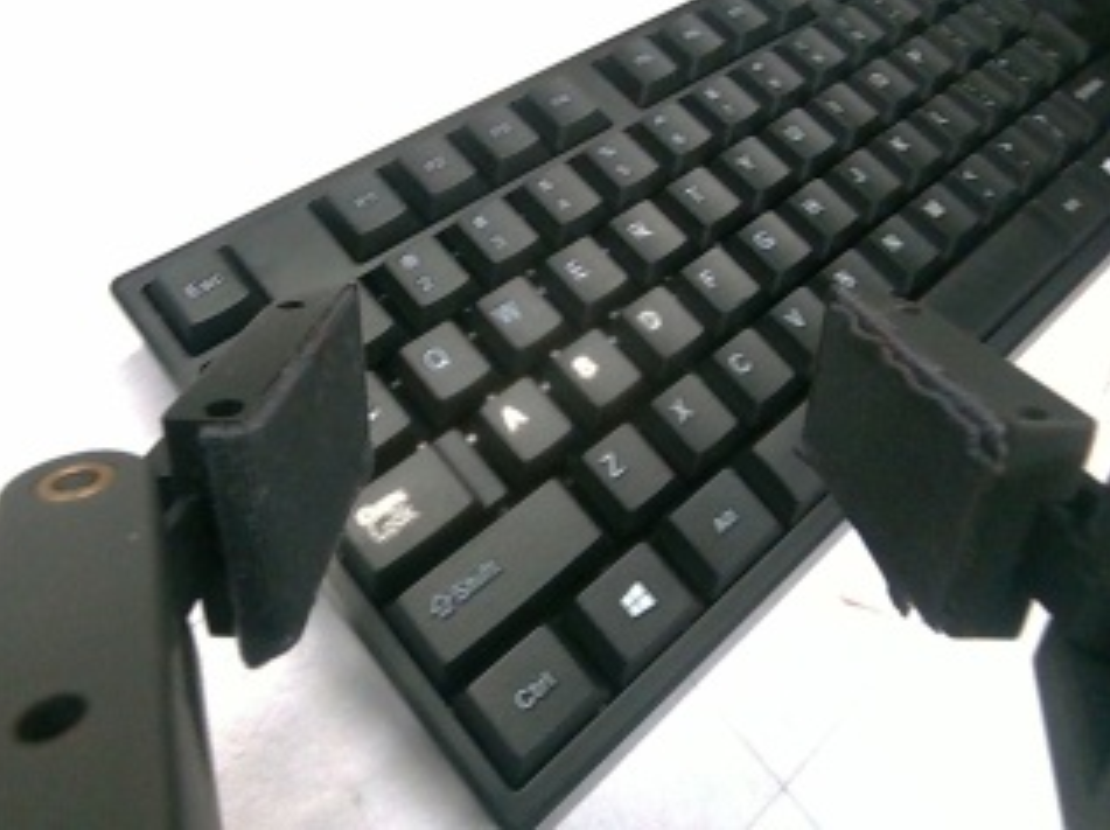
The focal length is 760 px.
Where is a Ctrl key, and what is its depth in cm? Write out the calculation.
Location: (530, 698)
Opposite edges: (485, 744), (575, 666)
Span in pixels = √((575 − 485)² + (744 − 666)²) = 119 px
Real span ≈ 1.9 cm
Depth = focal length × real span ÷ span in pixels = 760 × 1.9 ÷ 119 = 12.1 cm
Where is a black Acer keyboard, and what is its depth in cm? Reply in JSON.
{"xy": [919, 141], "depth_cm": 19.7}
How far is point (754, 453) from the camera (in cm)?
15.0
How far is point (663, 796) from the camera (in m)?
0.136
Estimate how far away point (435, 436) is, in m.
0.147
